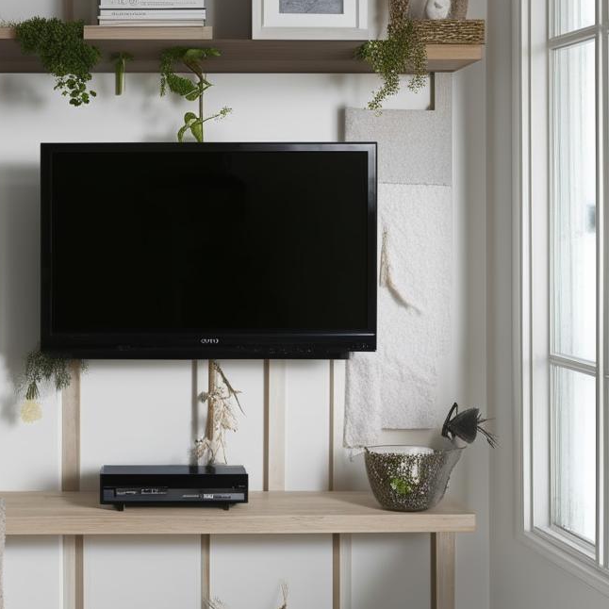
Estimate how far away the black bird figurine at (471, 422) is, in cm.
285.5
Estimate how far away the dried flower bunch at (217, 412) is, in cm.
299.0
